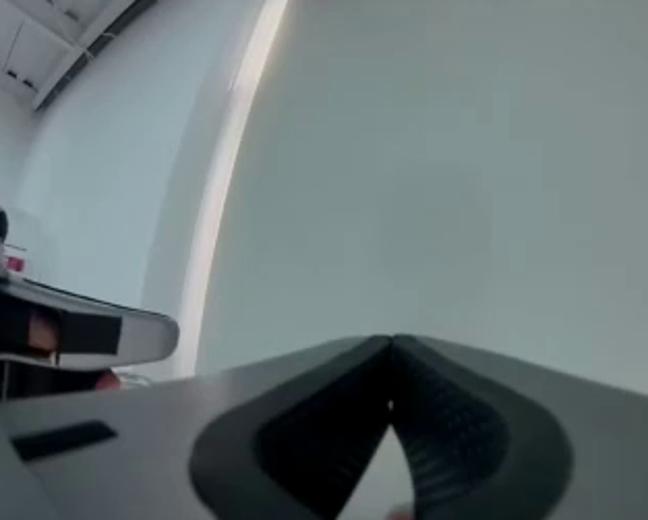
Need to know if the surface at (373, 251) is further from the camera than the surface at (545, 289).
yes

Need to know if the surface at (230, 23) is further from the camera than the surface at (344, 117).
yes

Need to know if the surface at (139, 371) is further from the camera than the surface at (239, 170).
no

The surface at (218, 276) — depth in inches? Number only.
31.2

